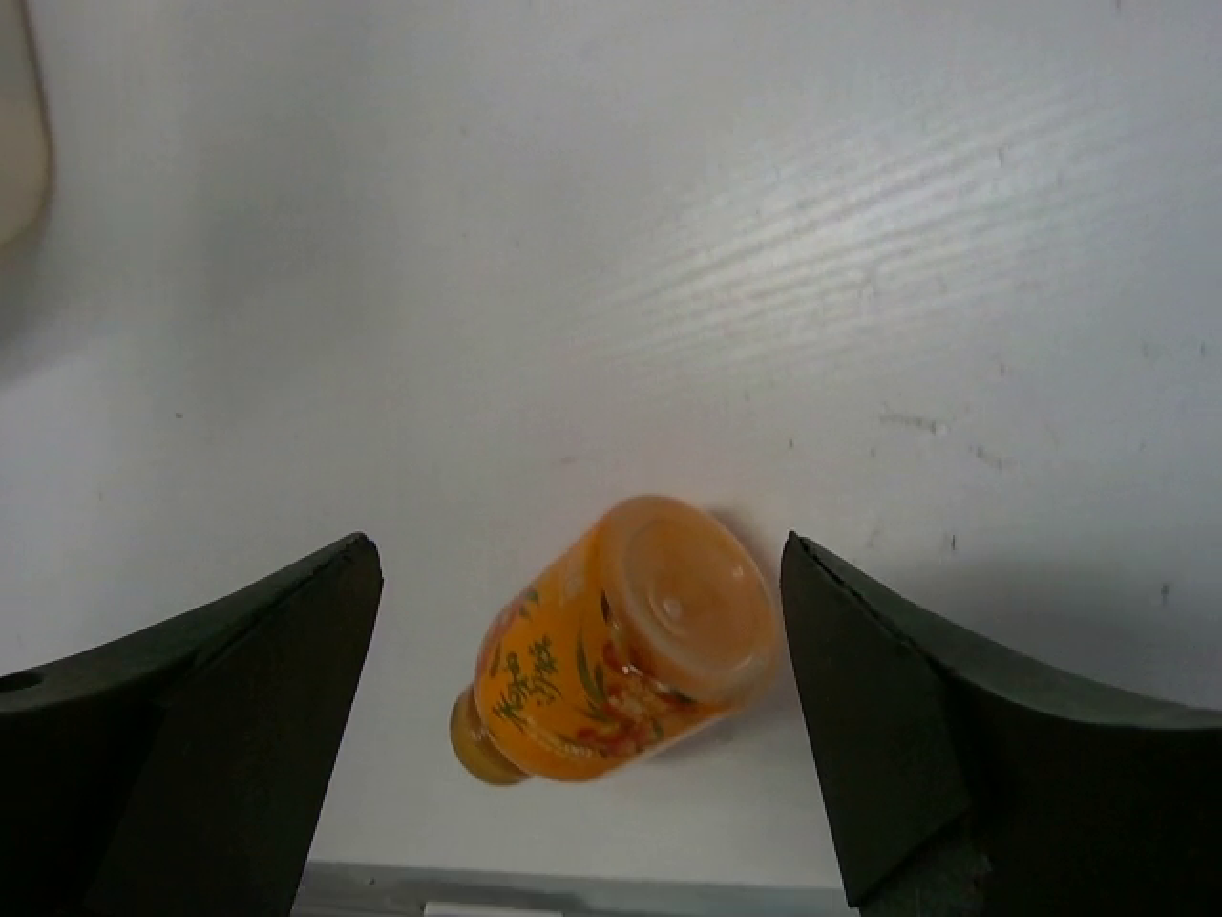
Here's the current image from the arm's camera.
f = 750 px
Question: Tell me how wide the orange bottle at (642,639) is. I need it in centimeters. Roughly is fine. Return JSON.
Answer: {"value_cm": 6}

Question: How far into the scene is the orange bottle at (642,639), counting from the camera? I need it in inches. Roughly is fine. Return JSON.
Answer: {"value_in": 7}

